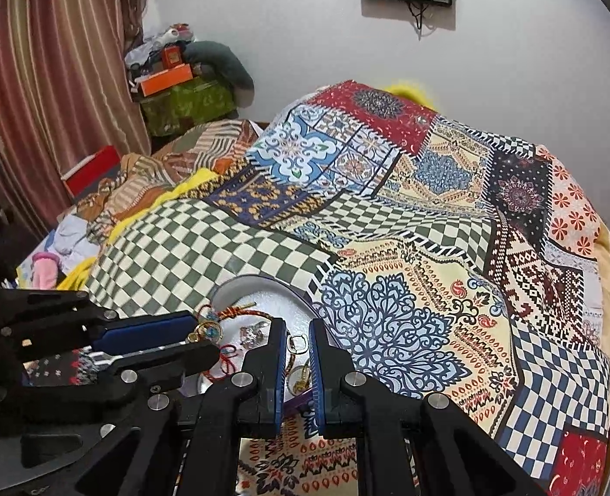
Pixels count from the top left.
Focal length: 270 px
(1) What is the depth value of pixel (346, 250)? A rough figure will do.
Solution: 24 centimetres
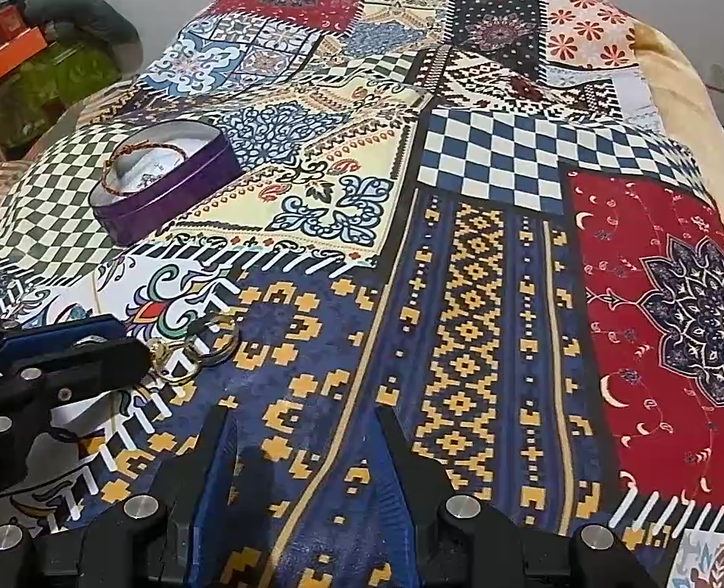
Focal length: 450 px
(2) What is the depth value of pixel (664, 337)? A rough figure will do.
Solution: 17 centimetres
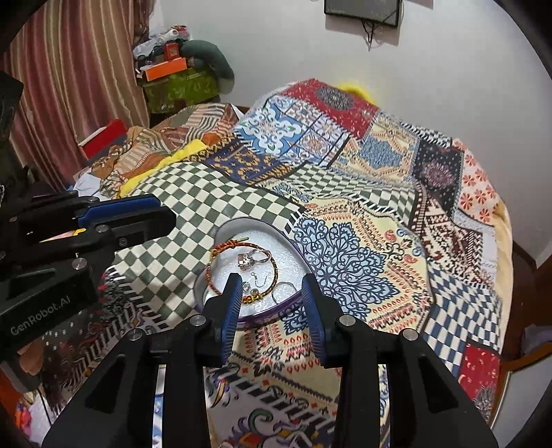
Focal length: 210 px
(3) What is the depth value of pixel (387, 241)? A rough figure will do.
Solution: 22 centimetres
